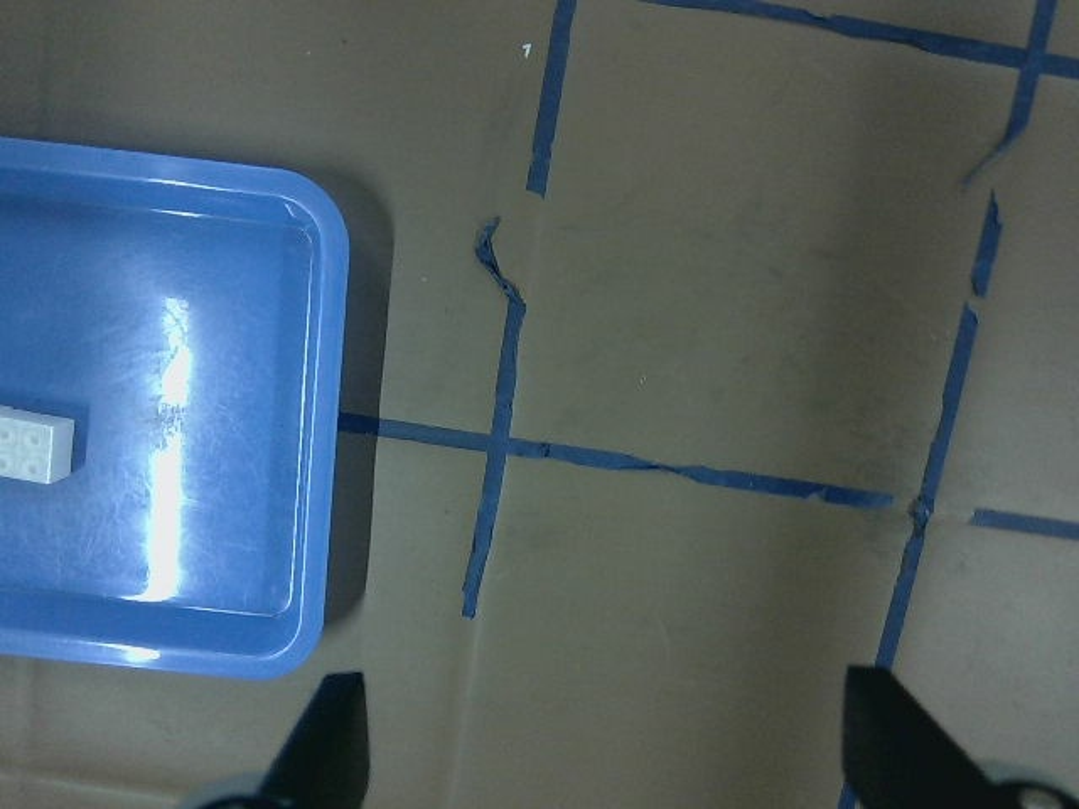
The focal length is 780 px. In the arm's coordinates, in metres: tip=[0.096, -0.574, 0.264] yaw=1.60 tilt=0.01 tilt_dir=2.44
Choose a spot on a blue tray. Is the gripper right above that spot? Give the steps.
Blue tray: at (174, 285)
Where the gripper would land: (562, 460)
Offset right in the picture ≈ -0.201 m
Offset up in the picture ≈ 0.098 m
Picture right, in the arm's axes = (cos(yaw), sin(yaw)) = (cos(1.60), sin(1.60)) = (-0.029, 1.000)
Picture up, in the arm's axes = (-sin(yaw), cos(yaw)) = (-1.000, -0.029)
Move = offset right · picture right + offset up · picture up = -0.201 · (-0.029, 1.000) + 0.098 · (-1.000, -0.029) = (-0.092, -0.204) m
New position = tip + move = (0.096, -0.574) + (-0.092, -0.204) = (0.004, -0.778) m
Distance to move = √((-0.092)² + (-0.204)²) = 0.224 m
Lined up (within 0.02 m)? 0.224 ≥ 0.02, so no
